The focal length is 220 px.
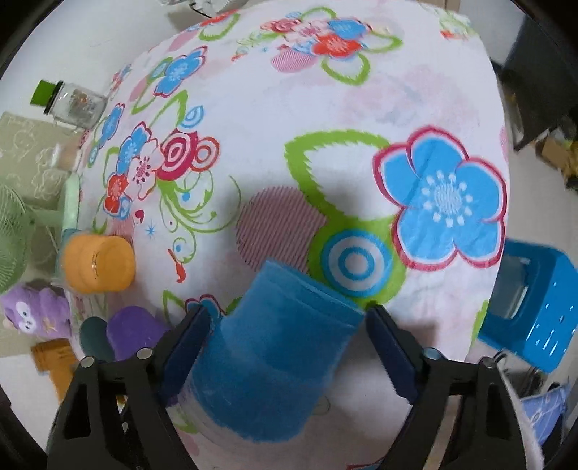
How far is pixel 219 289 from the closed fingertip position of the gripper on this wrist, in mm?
54

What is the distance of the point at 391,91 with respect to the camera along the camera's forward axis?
109 mm

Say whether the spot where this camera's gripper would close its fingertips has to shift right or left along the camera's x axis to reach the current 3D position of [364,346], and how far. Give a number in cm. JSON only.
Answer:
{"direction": "right", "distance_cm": 4.4}

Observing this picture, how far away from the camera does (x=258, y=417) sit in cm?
8.2

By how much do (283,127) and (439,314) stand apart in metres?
0.152

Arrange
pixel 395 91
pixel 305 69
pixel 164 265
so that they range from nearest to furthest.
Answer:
pixel 395 91 < pixel 305 69 < pixel 164 265

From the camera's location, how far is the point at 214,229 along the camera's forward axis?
152mm

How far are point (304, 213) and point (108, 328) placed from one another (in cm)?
18.2

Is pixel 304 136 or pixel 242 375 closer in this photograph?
pixel 242 375

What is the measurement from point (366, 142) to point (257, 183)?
0.074 metres

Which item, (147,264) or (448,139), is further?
(147,264)

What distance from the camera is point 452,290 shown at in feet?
0.325

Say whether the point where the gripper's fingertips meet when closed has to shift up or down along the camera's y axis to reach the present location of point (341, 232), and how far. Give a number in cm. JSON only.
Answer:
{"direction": "up", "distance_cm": 4.5}

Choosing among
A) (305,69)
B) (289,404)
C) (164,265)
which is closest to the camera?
(289,404)

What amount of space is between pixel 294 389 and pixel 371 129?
0.147 meters

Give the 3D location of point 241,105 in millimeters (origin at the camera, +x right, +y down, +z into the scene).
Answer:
(-36, -112, 146)

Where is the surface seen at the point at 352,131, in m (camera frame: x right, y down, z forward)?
(0.040, -0.071, 0.119)

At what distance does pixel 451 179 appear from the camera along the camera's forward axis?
3.88 inches

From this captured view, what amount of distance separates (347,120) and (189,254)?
14.8cm

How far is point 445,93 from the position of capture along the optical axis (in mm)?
95

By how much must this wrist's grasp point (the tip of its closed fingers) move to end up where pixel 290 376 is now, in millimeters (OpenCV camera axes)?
(0, 19, -44)

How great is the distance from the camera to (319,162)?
0.127m

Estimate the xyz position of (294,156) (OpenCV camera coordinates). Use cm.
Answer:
(0.4, -5.8, 13.2)

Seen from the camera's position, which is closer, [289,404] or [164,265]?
[289,404]

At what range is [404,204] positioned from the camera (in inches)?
4.32

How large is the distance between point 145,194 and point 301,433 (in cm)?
25.4

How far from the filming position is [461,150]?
3.73 inches
